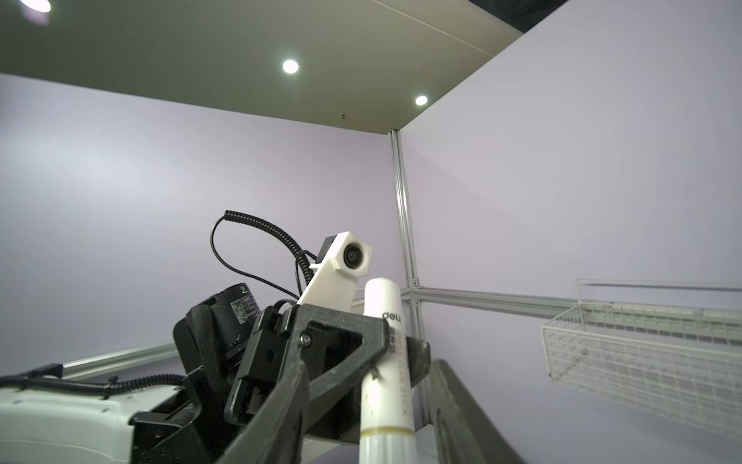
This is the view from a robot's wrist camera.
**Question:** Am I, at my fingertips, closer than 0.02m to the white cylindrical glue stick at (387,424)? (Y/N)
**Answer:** N

